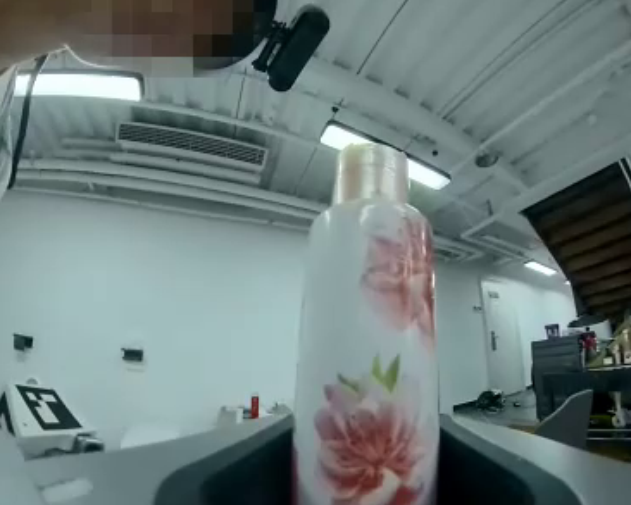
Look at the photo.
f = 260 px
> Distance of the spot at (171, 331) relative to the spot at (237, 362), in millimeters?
The distance is about 666 millimeters.
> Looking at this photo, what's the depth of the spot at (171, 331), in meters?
It's 2.250 meters away.
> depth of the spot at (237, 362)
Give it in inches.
Its depth is about 91.0 inches.
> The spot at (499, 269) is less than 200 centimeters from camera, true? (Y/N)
N
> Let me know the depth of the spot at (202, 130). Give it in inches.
I'd say 88.6 inches.
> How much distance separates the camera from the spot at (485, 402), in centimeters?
Roughly 259.4 centimeters from the viewpoint.
